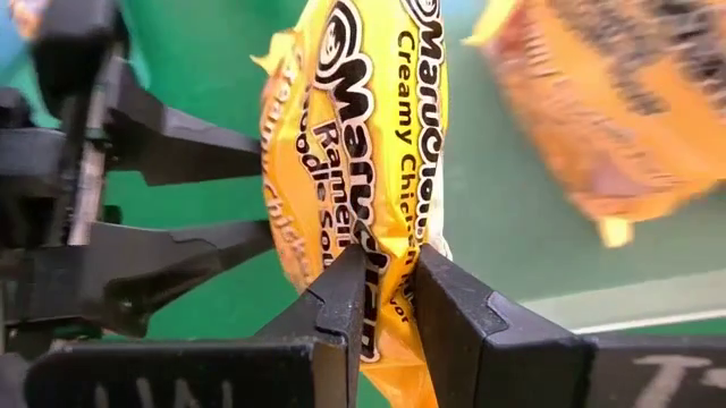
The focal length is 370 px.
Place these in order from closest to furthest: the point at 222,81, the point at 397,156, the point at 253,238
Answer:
1. the point at 397,156
2. the point at 253,238
3. the point at 222,81

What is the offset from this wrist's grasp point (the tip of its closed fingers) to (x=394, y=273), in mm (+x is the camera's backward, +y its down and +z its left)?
(16, -1, 2)

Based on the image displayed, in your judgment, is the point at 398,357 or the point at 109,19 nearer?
the point at 398,357

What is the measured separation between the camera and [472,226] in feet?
0.739

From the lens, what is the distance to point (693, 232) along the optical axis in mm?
181

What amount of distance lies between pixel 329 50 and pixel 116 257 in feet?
0.269

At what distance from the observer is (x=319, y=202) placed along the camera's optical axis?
11.2cm

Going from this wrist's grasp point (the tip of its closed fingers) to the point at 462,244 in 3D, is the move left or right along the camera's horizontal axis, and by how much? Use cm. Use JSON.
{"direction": "right", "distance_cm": 5.1}

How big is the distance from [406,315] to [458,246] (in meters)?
0.139

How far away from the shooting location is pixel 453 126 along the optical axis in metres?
0.236

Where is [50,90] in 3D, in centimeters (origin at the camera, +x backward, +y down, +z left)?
(-13.4, -4.2, 11.5)

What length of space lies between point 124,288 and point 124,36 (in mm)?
106

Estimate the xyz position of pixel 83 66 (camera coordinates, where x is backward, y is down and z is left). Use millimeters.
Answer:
(-135, -51, 103)

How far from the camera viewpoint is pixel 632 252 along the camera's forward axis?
19.2 centimetres

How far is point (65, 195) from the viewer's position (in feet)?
0.358

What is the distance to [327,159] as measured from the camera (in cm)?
10.8

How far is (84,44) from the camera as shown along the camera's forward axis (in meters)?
0.130

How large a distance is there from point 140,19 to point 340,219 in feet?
1.249

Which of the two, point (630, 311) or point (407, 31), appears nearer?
point (407, 31)

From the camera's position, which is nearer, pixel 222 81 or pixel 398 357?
pixel 398 357

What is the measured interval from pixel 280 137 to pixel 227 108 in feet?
0.742

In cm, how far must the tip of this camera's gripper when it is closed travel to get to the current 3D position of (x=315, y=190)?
3.4

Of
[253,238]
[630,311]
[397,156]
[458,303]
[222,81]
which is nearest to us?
[458,303]

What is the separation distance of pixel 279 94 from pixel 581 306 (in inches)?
7.41

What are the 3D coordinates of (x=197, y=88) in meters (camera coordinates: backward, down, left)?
(-0.337, -0.107, 0.151)

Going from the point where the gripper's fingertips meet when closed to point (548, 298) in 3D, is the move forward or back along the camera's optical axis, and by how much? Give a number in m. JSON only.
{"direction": "forward", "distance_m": 0.095}

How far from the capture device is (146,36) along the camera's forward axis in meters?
0.360
